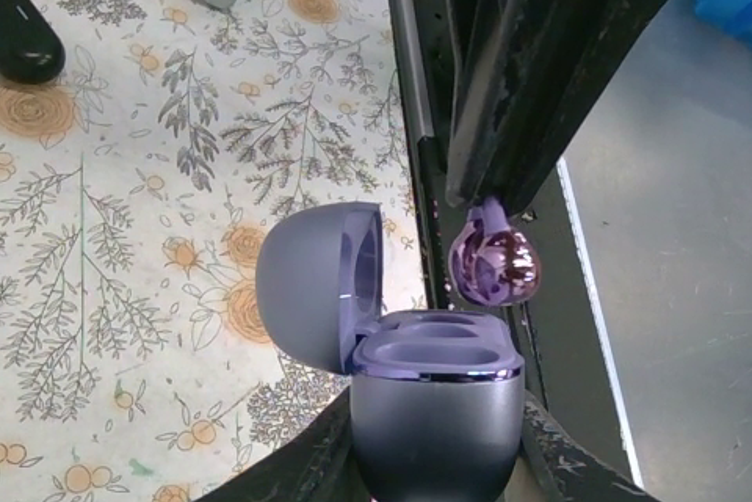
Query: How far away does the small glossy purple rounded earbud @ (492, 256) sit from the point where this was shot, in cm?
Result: 13
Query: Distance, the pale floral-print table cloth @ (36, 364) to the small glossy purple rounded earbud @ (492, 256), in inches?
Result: 12
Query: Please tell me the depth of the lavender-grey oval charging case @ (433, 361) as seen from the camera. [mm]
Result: 100
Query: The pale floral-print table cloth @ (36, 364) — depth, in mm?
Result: 328
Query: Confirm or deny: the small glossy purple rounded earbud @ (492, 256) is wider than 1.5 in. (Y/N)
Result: N
